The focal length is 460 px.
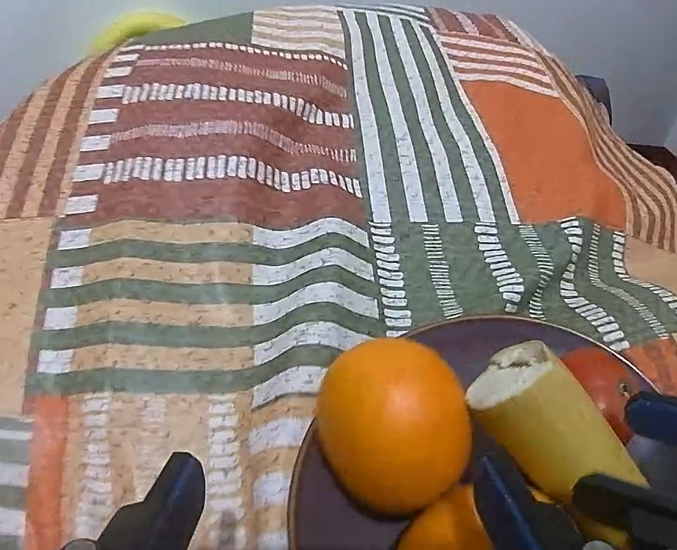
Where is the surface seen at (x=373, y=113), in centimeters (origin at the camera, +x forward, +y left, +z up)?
(34.7, -2.7, 12.8)

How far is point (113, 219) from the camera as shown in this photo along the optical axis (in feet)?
0.793

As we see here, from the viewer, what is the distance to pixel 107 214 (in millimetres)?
244

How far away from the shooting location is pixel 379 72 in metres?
0.383

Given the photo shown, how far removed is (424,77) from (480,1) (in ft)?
3.247

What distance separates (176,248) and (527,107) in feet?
1.081

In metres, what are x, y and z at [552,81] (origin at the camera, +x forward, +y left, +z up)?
(0.432, -0.229, 0.219)

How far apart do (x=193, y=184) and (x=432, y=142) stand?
17.6 cm

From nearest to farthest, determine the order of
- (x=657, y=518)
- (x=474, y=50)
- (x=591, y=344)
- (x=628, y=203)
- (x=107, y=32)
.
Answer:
(x=657, y=518)
(x=591, y=344)
(x=628, y=203)
(x=474, y=50)
(x=107, y=32)

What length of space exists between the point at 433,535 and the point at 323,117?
29.6 centimetres

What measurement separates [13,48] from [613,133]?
1.194 metres

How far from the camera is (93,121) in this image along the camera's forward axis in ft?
0.896

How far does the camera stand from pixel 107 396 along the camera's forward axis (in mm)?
194

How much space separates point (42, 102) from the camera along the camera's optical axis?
27.4 centimetres

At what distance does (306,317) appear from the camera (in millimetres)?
223

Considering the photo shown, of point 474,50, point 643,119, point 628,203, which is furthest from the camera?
point 643,119

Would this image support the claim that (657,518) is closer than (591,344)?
Yes

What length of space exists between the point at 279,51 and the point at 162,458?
12.87 inches

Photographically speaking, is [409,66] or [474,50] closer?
[409,66]

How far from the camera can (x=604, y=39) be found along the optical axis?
50.01 inches

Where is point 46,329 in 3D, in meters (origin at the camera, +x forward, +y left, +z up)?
(0.208, 0.155, -0.024)

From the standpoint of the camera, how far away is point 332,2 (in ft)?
3.312

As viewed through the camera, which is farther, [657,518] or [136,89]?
[136,89]
